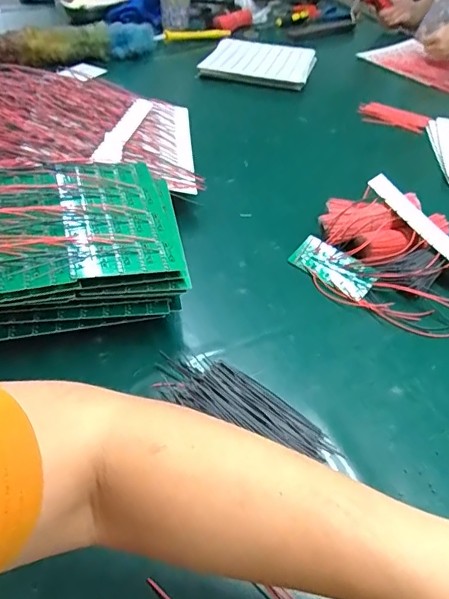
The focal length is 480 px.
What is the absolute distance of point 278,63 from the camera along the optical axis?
1042 millimetres

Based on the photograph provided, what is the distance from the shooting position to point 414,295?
53.4cm

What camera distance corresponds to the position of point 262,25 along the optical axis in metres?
1.301

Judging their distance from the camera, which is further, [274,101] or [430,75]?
[430,75]

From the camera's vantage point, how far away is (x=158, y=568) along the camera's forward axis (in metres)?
0.326

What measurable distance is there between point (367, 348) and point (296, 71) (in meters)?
0.760

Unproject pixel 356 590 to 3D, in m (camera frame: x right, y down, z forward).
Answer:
(0.062, 0.138, 0.226)

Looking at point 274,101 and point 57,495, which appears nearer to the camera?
point 57,495

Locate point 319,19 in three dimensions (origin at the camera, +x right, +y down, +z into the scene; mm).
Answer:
(266, -785, 1338)

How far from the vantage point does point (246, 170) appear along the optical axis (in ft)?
2.450

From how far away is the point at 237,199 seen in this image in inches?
26.67

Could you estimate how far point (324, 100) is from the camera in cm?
94.8

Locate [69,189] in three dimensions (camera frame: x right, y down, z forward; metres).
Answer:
(-0.161, -0.114, 0.495)

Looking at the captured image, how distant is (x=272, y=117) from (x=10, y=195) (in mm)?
567

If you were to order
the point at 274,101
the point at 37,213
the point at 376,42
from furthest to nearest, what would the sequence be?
1. the point at 376,42
2. the point at 274,101
3. the point at 37,213

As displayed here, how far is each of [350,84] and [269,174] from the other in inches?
17.00

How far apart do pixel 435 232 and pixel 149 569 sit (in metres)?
0.460

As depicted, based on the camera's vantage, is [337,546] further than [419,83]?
No

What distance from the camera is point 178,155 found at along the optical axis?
0.663 m

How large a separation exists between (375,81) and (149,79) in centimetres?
54.5

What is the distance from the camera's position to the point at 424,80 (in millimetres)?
1030

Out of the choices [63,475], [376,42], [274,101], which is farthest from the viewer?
[376,42]

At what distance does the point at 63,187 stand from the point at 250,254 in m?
0.228
